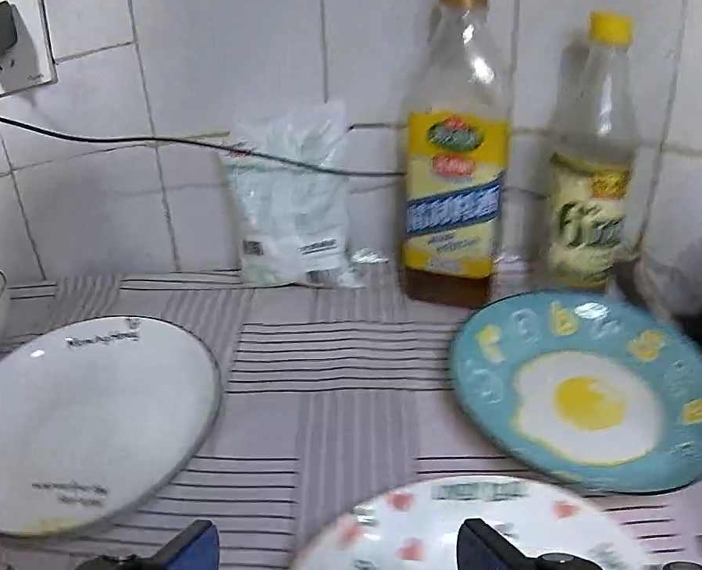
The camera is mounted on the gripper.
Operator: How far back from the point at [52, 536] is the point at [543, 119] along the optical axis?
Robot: 18.8 cm.
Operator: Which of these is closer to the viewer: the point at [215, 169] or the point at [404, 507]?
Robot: The point at [404, 507].
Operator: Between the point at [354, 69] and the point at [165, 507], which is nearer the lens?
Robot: The point at [165, 507].
